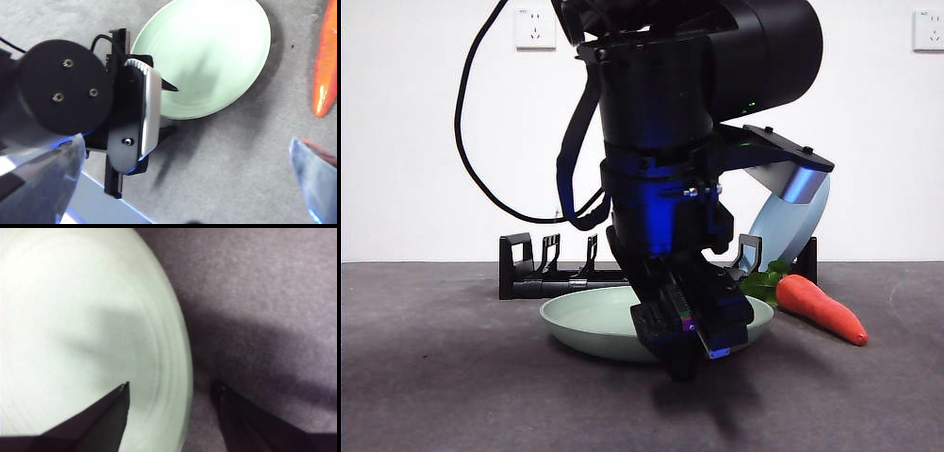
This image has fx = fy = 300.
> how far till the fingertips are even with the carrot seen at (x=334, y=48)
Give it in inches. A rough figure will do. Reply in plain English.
That'd be 7 inches.
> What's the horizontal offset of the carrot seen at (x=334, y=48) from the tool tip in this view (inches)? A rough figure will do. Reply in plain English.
Should be 6 inches to the right.
